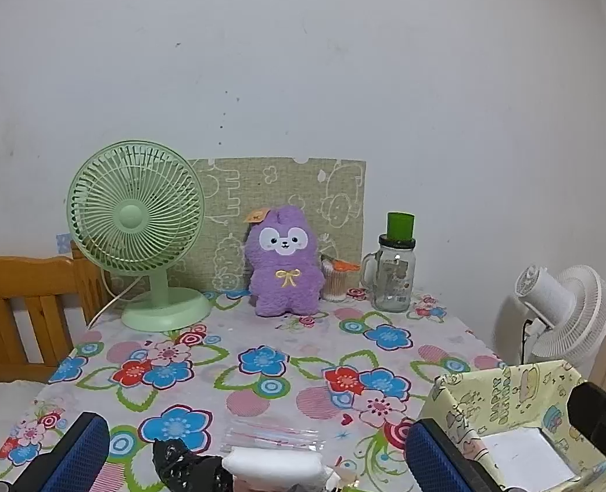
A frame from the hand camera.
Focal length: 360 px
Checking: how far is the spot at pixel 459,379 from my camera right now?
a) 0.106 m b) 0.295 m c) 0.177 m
b) 0.295 m
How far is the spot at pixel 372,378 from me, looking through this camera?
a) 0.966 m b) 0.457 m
b) 0.457 m
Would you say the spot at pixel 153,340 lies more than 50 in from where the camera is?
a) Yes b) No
b) No
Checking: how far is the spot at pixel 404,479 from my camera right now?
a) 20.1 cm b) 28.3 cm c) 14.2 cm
b) 28.3 cm
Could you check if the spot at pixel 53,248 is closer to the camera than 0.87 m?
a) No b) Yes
b) Yes
